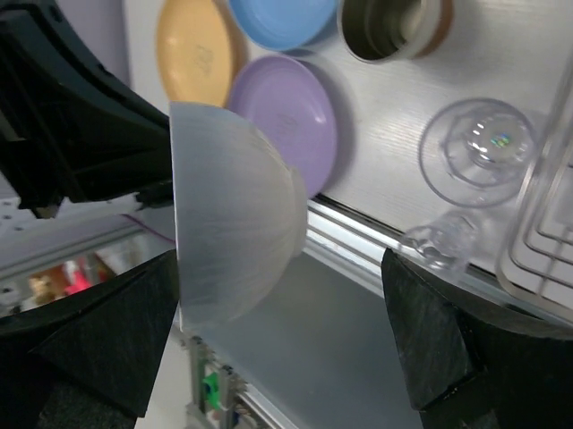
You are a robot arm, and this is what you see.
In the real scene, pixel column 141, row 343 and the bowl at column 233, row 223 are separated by 0.05 metres, point to point.
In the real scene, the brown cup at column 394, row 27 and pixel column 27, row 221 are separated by 0.48 metres, point to point.
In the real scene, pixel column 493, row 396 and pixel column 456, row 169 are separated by 0.33 metres, point to point.
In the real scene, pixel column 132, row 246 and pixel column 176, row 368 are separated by 0.39 metres, point to point.
